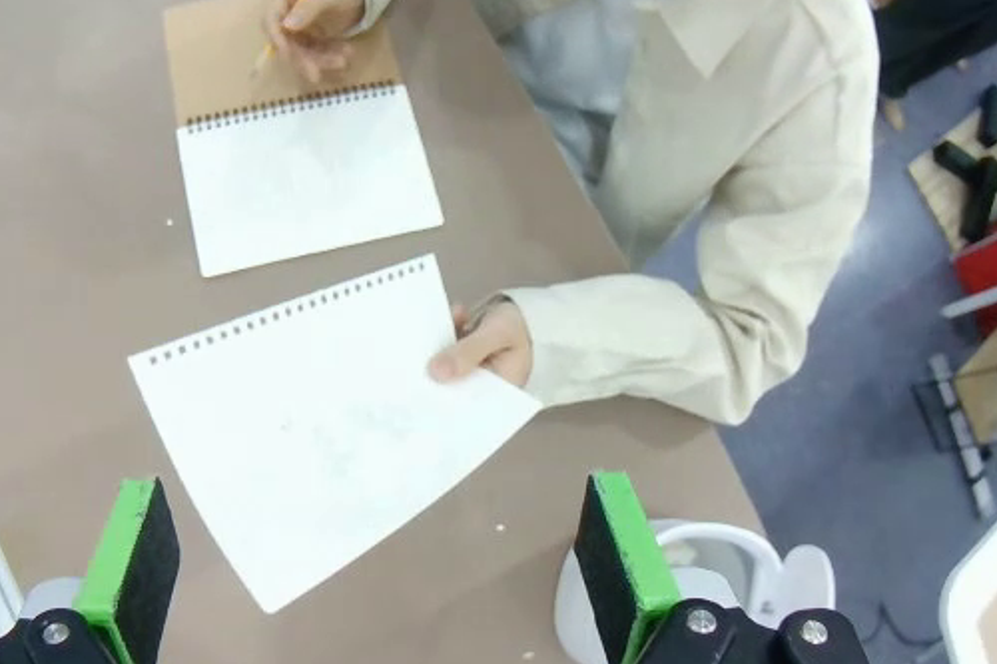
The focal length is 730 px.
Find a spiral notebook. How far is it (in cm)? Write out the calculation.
Pixel: (294, 170)
Edge pixels: (178, 144), (408, 94)
Size in the image = √((408 - 178)² + (144 - 94)²) = 235 px
True size ≈ 21.0 cm
Depth = focal length · true size / size in the image = 730 · 21.0 / 235 = 65.2 cm
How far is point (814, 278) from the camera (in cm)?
53.6
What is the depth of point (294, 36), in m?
0.57
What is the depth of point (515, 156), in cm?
64.0
